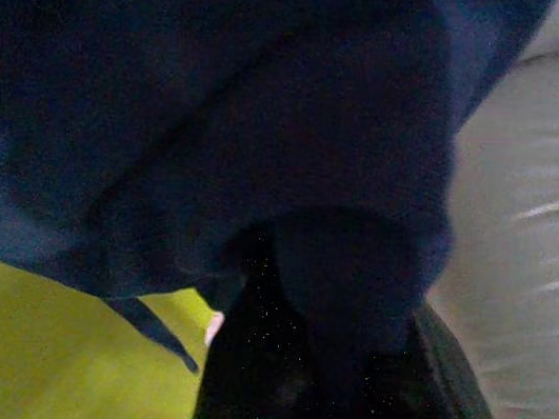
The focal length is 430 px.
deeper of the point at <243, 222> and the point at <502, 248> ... the point at <502, 248>
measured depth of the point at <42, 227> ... 9.3 centimetres
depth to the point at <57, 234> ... 9.5 centimetres
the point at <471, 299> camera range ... 37.7 centimetres
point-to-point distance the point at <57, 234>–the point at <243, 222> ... 5.3 centimetres
